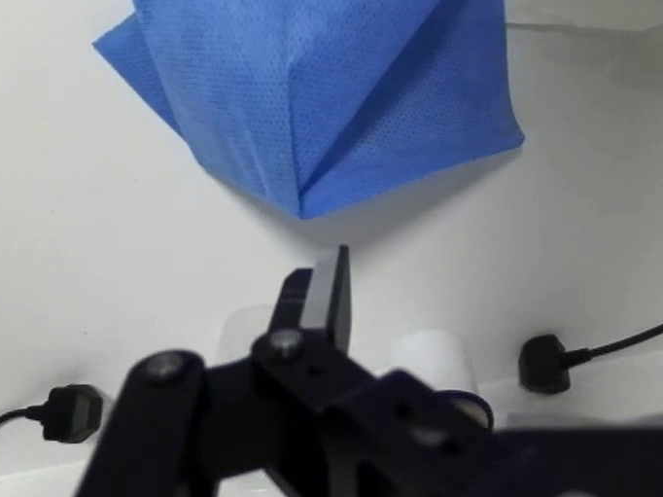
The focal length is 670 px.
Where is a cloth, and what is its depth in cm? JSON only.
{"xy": [334, 90], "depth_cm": 38.4}
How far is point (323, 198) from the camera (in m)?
0.42
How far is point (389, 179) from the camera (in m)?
0.45
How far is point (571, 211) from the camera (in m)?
0.55
